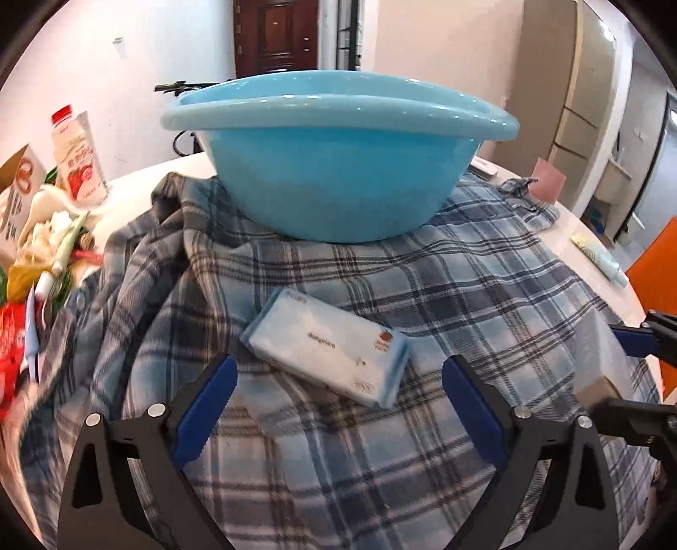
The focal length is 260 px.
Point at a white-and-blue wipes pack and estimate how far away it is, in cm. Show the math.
Location: (326, 347)
Endpoints: (313, 383), (345, 310)
Apparent size = √((345 − 313)² + (383 − 310)²) = 80 px
Actual size ≈ 4.2 cm
Depth = focal length × actual size / apparent size = 260 × 4.2 / 80 = 13.7 cm
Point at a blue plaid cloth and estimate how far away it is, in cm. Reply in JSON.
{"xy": [466, 305], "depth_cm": 16.9}
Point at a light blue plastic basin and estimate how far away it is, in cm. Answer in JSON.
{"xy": [343, 169], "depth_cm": 12.7}
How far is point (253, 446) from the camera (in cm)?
10.8
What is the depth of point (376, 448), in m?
0.111
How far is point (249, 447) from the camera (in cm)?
10.8
